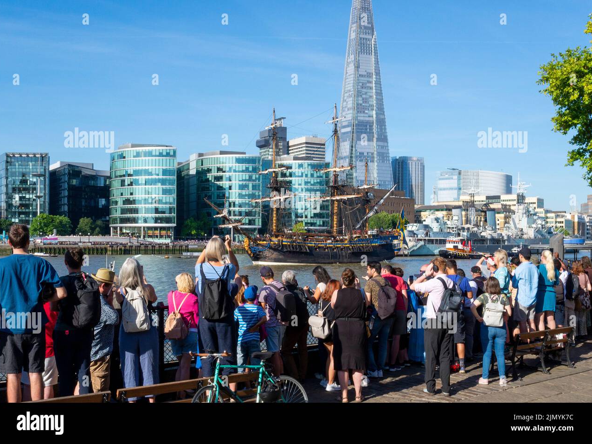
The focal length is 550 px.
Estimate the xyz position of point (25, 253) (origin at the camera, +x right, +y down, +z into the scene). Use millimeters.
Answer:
(-3083, 355, 6299)

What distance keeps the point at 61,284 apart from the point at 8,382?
124 centimetres

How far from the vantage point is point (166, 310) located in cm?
839

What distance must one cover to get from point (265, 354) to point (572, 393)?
17.8 ft

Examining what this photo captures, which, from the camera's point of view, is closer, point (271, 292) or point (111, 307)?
point (111, 307)

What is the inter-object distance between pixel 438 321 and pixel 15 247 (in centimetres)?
613

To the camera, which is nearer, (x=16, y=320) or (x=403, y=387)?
(x=16, y=320)

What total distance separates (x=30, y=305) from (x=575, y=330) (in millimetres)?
11973

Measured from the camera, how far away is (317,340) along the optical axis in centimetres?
1222

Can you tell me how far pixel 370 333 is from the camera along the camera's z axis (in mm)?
9268

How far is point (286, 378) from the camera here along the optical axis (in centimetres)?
673

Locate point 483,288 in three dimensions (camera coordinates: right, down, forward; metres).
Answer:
(3.78, 1.34, 11.15)

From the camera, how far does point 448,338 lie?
883 centimetres

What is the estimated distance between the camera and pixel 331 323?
9.14m

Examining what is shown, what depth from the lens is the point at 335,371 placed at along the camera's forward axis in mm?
9298

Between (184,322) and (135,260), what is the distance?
4.47 feet

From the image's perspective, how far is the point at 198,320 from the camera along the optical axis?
26.2 ft

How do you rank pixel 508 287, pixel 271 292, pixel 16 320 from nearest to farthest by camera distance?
1. pixel 16 320
2. pixel 271 292
3. pixel 508 287

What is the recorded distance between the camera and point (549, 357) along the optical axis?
1133 centimetres

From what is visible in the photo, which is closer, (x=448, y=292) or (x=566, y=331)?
(x=448, y=292)

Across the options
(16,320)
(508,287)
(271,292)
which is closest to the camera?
(16,320)

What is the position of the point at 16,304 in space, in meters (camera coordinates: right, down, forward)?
(-3.07, 0.91, 6.07)
